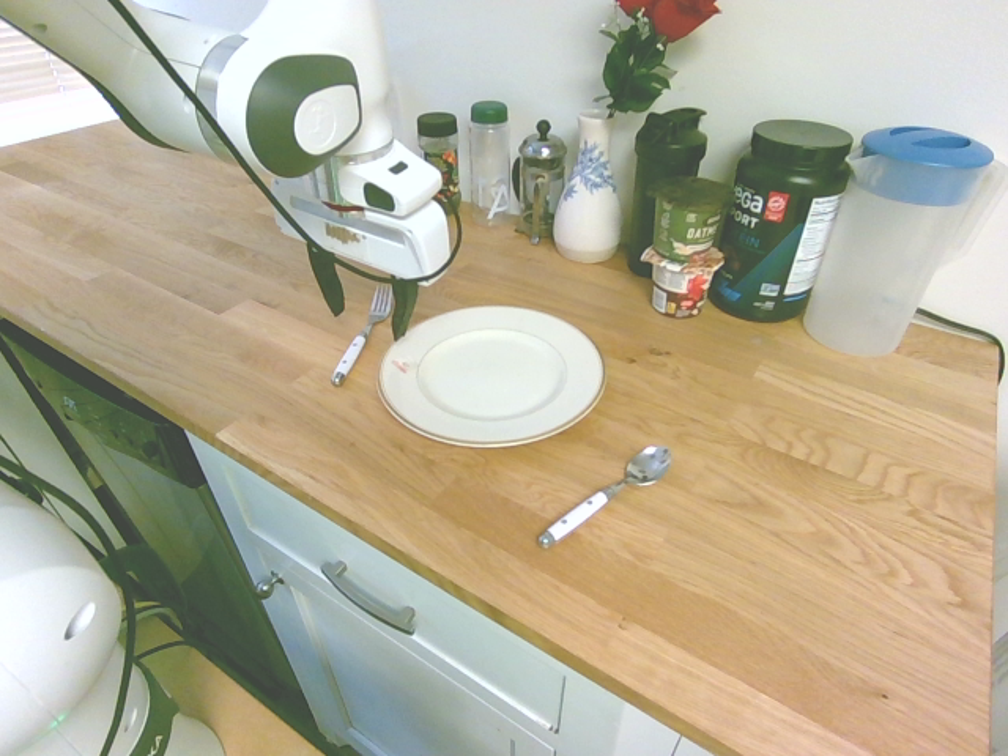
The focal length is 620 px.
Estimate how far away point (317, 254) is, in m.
0.67
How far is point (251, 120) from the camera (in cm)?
43.0
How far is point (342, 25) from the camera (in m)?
0.47
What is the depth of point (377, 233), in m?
0.60
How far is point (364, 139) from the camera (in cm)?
53.9
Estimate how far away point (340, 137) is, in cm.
48.2
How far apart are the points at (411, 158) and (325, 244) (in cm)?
13.8
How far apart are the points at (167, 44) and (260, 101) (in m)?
0.10
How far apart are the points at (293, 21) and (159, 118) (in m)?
0.12
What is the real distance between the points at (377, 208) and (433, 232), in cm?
5.6
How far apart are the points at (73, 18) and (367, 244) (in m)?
0.28
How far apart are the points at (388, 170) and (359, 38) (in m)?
0.11
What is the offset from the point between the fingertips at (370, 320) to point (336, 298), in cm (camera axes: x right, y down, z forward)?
-3.8, -2.5, -0.6
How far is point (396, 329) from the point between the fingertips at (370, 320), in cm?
4.7
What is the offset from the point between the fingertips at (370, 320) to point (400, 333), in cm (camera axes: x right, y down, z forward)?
3.9, 1.6, -2.6
